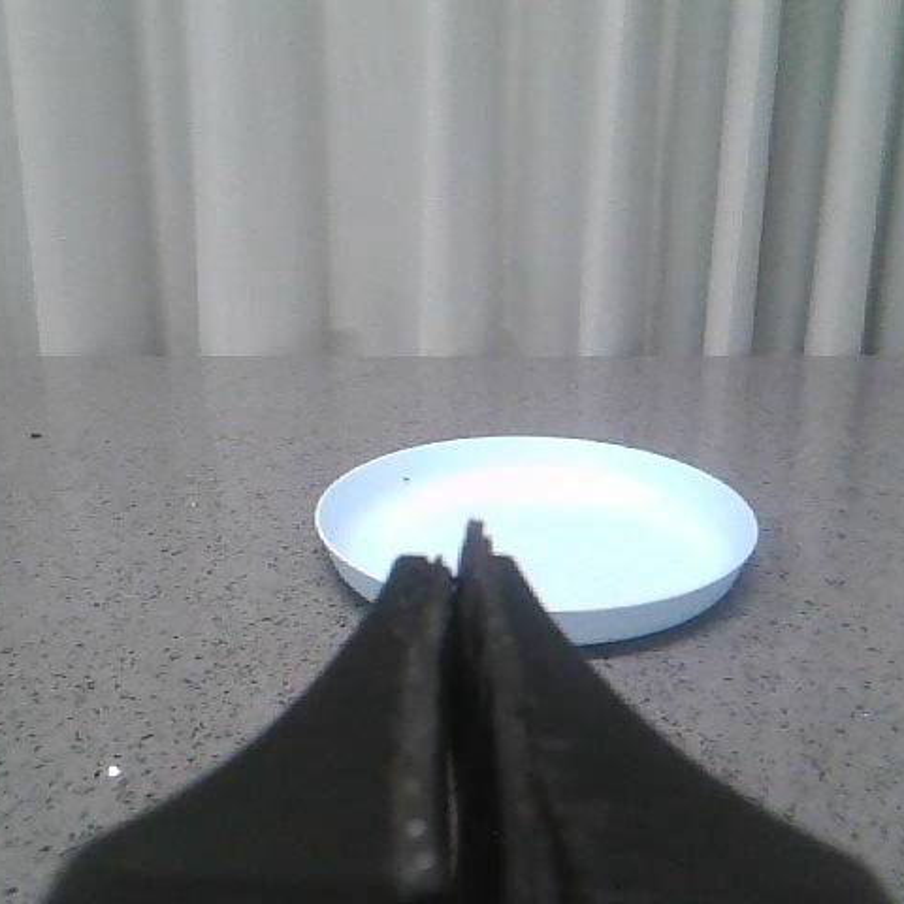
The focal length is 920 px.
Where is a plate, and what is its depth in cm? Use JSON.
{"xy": [537, 533], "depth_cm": 42.0}
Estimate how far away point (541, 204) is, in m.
0.743
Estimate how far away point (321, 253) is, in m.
0.756
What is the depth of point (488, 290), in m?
0.757
